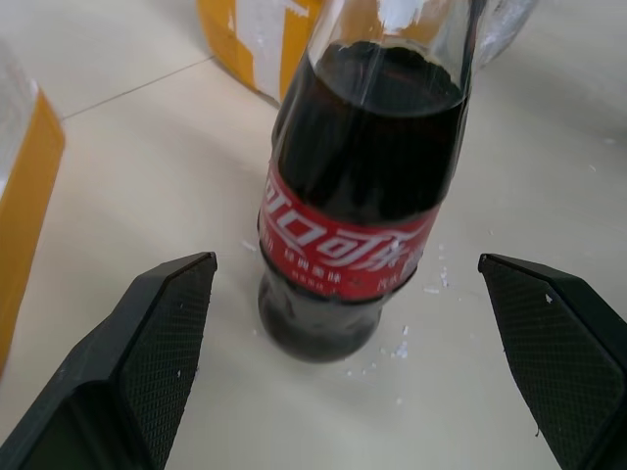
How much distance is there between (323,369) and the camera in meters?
0.174

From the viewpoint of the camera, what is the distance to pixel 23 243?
184mm

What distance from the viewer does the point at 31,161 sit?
0.195 metres

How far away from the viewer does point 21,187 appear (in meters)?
0.184

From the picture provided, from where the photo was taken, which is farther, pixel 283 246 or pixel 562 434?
pixel 283 246

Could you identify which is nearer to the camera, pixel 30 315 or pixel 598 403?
pixel 598 403

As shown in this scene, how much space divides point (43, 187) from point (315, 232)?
0.596 feet

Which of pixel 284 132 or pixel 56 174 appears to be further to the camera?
pixel 56 174

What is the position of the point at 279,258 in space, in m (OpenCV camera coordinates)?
(-0.010, 0.006, 0.116)

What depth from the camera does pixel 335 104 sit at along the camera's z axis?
8.5cm

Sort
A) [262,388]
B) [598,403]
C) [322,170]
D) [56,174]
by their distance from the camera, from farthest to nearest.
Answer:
[56,174] → [262,388] → [322,170] → [598,403]

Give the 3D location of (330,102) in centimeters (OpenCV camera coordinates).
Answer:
(0.4, -3.0, 8.6)

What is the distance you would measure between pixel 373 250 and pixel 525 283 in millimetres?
36

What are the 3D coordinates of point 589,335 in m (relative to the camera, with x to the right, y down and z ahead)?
(0.046, 0.016, 0.064)

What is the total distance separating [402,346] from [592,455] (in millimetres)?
120

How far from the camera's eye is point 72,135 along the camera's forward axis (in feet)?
0.773

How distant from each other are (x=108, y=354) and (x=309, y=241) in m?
0.057

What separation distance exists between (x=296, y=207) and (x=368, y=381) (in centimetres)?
10.7

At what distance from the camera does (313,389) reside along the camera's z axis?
0.169 m

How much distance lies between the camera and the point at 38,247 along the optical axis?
19.6 cm

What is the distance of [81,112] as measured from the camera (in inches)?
9.71

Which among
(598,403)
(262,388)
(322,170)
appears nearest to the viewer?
(598,403)
